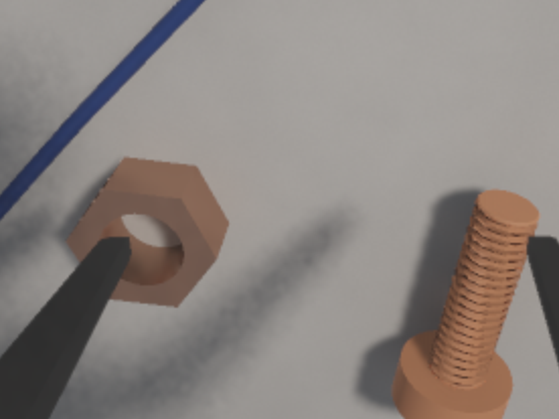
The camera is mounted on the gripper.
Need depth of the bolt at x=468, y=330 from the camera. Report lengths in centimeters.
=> Maybe 20.2 cm.
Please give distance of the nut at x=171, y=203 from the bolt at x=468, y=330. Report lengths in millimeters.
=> Somewhere around 79 mm.
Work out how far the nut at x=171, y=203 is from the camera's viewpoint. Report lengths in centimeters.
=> It's about 19.9 cm away.
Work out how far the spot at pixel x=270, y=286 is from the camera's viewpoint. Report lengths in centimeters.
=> Depth: 23.0 cm.
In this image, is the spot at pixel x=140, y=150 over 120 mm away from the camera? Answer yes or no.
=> Yes.
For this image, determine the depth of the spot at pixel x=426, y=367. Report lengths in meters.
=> It's roughly 0.216 m from the lens.
